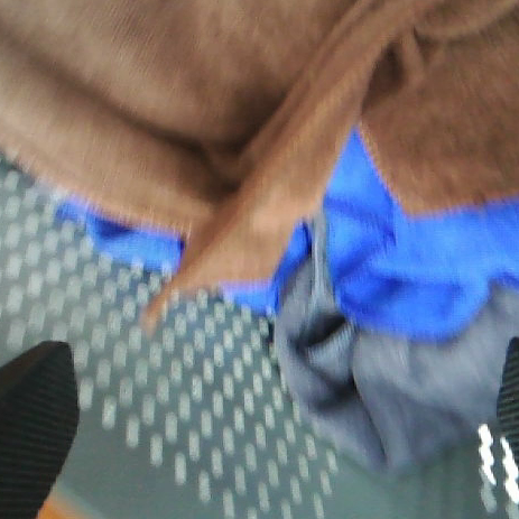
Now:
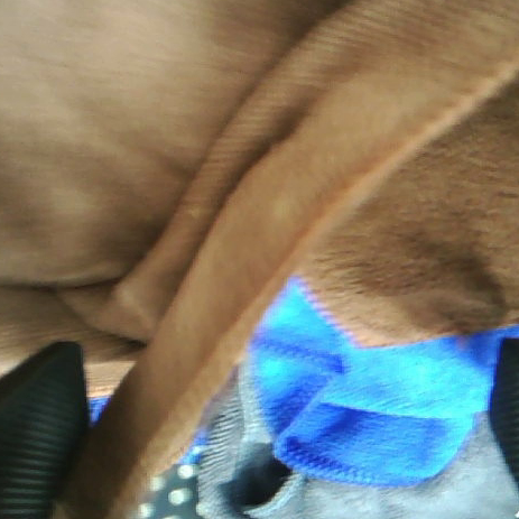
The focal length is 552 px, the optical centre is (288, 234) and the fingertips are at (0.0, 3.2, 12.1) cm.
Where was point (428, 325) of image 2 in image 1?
[458, 191]
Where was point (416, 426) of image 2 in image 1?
[443, 289]
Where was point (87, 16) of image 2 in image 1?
out of view
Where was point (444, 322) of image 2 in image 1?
[470, 191]
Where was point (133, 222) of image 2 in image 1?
[266, 92]
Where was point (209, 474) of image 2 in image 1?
[283, 321]
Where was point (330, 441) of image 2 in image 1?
[376, 299]
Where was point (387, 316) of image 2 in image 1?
[428, 183]
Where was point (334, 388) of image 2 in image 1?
[384, 251]
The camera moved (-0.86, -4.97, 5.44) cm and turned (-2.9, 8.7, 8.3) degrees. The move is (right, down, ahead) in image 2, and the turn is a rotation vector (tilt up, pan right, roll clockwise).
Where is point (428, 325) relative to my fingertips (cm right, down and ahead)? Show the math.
Match in image 1: (458, 191)
Lens distortion: small
Corrected for the turn = (458, 191) rotated by (2.9, -8.7, -8.3) degrees = (361, 147)
Disparity in y = 147 − 325 = -178 px
Pixels from centre = 147 − 234 = -87 px
Depth = (focal length × move down − pixels from centre × move ahead) / disparity = (552 × (-4.97) − (-87) × 5.44) / (-178) = (-2743.44 − (-473.28)) / (-178) = -2270.16 / (-178) = 12.8 cm
Right of the camera = (x − centre x) × depth / focal length = (428 − 288) × 12.8 / 552 = 3.2 cm
Down from the camera = (y − centre y) × depth / focal length = (325 − 234) × 12.8 / 552 = 2.1 cm
Offset = (right, down, depth) − fingertips = (3.2, 2.1, 12.8) − (0.0, 3.2, 12.1) = (3.2, -1.1, 0.7) cm
Between the fingers? maybe
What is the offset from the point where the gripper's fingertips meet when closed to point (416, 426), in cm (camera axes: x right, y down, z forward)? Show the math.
Match in image 1: (443, 289)
Lens distortion: small
Corrected for the turn = (443, 289) rotated by (2.9, -8.7, -8.3) degrees = (360, 243)
Disparity in y = 243 − 426 = -183 px
Pixels from centre = 243 − 234 = 9 px
Depth = (focal length × move down − pixels from centre × move ahead) / disparity = (552 × (-4.97) − 9 × 5.44) / (-183) = (-2743.44 − 48.96) / (-183) = -2792.4 / (-183) = 15.3 cm
Right of the camera = (x − centre x) × depth / focal length = (416 − 288) × 15.3 / 552 = 3.5 cm
Down from the camera = (y − centre y) × depth / focal length = (426 − 234) × 15.3 / 552 = 5.3 cm
Offset = (right, down, depth) − fingertips = (3.5, 5.3, 15.3) − (0.0, 3.2, 12.1) = (3.5, 2.1, 3.2) cm
Between the fingers? no
